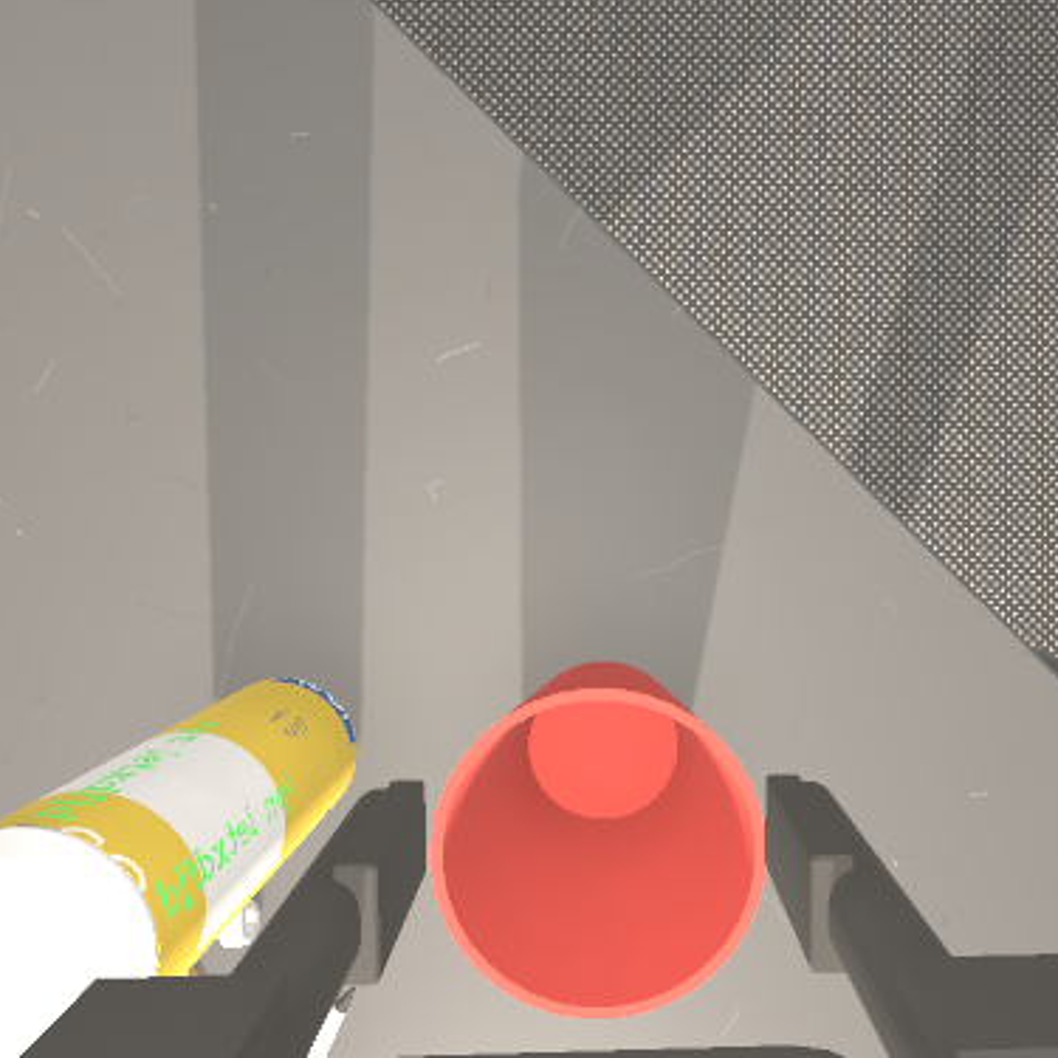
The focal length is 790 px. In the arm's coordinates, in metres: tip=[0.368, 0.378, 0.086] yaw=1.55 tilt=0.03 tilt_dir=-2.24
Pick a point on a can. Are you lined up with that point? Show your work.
Can: at (119, 867)
Where the gripper would land: (603, 678)
Gap right in the picture ≈ -0.097 m
Gap up in the picture ≈ -0.014 m
Picture right, in the arm's axes = (cos(yaw), sin(yaw)) = (cos(1.55), sin(1.55)) = (0.021, 1.000)
Picture up, in the arm's axes = (-sin(yaw), cos(yaw)) = (-1.000, 0.021)
Move = gap right · picture right + gap up · picture up = -0.097 · (0.021, 1.000) + (-0.014) · (-1.000, 0.021) = (0.012, -0.097) m
Target = tip + move = (0.368, 0.378) + (0.012, -0.097) = (0.380, 0.281) m
Distance to move = √(0.012² + (-0.097)²) = 0.098 m
Lined up (within 0.02 m)? 0.098 ≥ 0.02, so no
